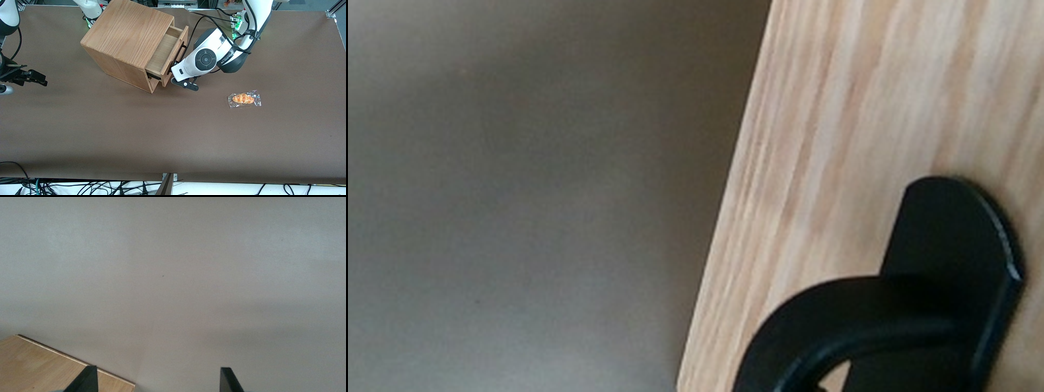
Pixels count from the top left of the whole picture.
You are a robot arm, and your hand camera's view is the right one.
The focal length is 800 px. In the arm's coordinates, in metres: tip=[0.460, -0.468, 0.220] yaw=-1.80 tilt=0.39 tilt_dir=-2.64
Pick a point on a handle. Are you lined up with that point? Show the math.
Handle: at (802, 360)
Spot straight below the gripper: (442, 17)
Error right in the picture ≈ 0.040 m
Error up in the picture ≈ 0.017 m (measured in the arm's xy plane; from this camera angle, the point appears below the landing spot)
Picture right, in the arm's axes = (cos(yaw), sin(yaw)) = (cos(-1.80), sin(-1.80)) = (-0.227, -0.974)
Picture up, in the arm's axes = (-sin(yaw), cos(yaw)) = (0.974, -0.227)
Move = error right × picture right + error up × picture up = 0.040 × (-0.227, -0.974) + 0.017 × (0.974, -0.227) = (0.007, -0.043) m
New position = tip + move = (0.460, -0.468) + (0.007, -0.043) = (0.467, -0.511) m
Length of the move = √(0.007² + (-0.043)²) = 0.044 m
Lined up (within 0.02 m)? 0.044 ≥ 0.02, so no
